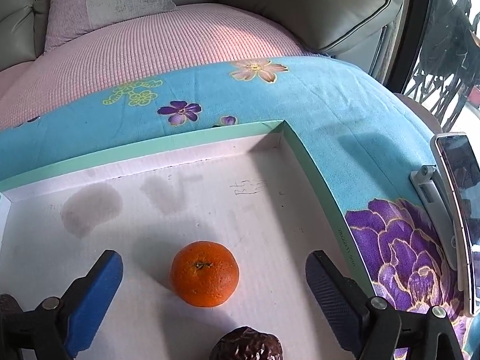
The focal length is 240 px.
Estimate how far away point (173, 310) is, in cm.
13.8
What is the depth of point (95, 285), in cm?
8.2
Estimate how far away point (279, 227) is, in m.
0.169
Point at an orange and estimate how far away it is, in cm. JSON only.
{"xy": [203, 273], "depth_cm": 12.1}
